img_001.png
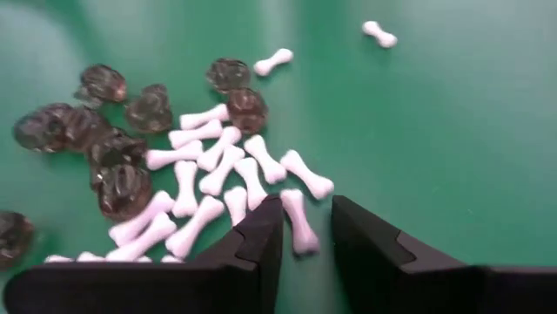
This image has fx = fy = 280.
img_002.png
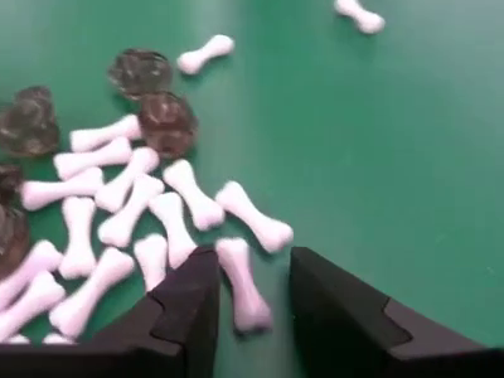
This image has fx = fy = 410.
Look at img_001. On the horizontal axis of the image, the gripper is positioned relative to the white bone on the right.
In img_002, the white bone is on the left.
